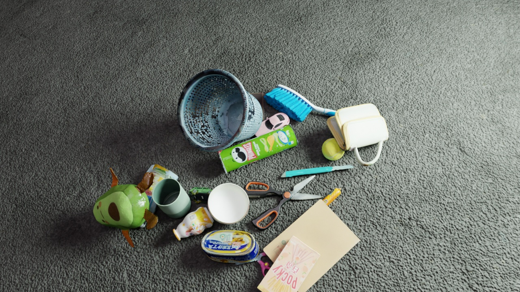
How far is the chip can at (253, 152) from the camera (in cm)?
111.7
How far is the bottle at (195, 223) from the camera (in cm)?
102.2
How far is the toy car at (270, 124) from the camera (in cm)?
117.6
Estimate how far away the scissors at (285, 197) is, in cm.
104.9
